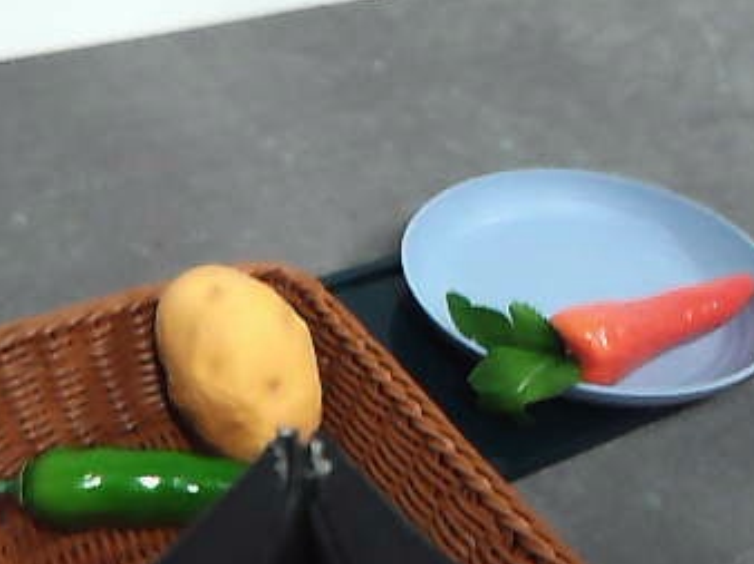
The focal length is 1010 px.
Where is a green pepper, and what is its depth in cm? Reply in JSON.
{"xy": [70, 484], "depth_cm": 39.0}
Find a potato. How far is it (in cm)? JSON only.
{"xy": [233, 344], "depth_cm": 40.7}
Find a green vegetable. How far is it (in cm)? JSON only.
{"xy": [525, 366], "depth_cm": 47.2}
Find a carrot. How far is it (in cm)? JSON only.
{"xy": [610, 337], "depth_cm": 48.6}
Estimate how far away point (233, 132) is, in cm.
70.4
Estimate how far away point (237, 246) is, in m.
0.59
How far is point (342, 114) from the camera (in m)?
0.73
